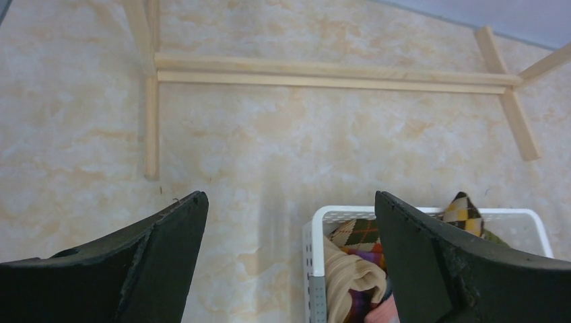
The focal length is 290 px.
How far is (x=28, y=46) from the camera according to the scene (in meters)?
0.34

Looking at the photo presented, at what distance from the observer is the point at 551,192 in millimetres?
487

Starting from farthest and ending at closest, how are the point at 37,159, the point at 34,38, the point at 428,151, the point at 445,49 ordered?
the point at 445,49
the point at 428,151
the point at 34,38
the point at 37,159

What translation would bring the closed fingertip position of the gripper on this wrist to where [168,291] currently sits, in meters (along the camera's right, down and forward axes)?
(-0.044, 0.027, -0.046)

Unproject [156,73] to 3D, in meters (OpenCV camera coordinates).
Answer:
(-0.161, -0.106, 0.348)

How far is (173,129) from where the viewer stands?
0.36 m

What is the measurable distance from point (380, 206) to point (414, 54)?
459 millimetres

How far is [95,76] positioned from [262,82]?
0.20m

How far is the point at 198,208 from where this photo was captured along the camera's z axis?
13.7 cm

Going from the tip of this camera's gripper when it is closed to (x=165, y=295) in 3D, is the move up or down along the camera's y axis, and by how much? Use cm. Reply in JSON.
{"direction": "down", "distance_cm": 2.8}

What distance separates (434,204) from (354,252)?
16.9cm

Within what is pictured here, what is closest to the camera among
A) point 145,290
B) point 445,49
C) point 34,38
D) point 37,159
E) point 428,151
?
point 145,290

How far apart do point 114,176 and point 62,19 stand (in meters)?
0.22

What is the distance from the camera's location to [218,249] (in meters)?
0.33

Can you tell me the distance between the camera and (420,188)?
1.380ft

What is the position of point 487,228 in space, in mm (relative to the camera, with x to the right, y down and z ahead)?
(275, 93, 400)

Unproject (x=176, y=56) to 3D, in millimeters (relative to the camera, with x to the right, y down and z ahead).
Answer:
(-134, -123, 339)

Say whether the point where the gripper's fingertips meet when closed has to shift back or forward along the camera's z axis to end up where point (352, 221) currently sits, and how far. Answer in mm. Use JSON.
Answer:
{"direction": "forward", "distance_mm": 178}

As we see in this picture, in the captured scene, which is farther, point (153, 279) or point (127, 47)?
point (127, 47)

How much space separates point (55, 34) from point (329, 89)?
36.2 cm

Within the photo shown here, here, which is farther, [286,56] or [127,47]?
[286,56]

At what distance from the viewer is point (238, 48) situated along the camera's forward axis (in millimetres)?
419

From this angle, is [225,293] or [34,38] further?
[34,38]

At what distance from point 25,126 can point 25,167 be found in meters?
0.05

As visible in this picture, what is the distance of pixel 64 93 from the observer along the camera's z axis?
1.103 feet

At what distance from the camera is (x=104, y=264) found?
0.224 feet

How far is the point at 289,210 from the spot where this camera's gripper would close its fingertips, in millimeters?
215
